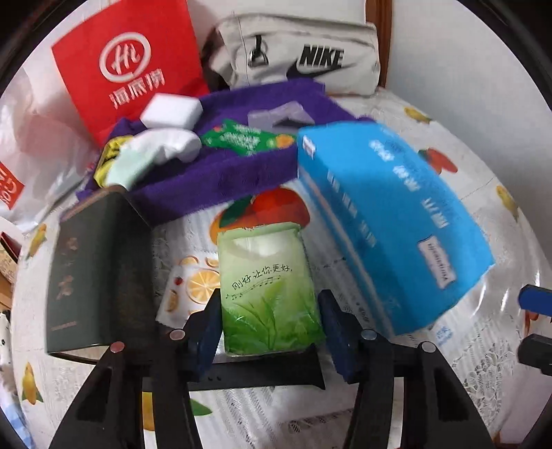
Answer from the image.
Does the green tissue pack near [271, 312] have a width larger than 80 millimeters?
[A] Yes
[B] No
B
